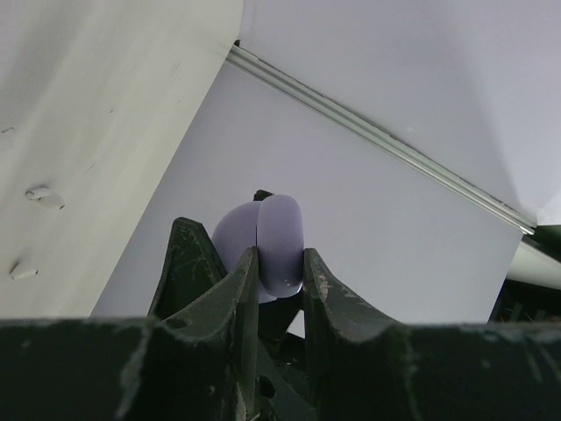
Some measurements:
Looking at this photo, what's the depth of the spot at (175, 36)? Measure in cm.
The spot at (175, 36) sits about 37 centimetres away.
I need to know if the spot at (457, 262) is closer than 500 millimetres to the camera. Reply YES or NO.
NO
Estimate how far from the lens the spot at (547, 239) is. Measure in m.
Estimated at 1.34 metres.
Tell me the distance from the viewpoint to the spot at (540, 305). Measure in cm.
Roughly 201 centimetres from the viewpoint.
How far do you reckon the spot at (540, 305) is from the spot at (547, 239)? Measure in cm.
94 centimetres or so.
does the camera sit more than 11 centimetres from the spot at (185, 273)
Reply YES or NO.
YES
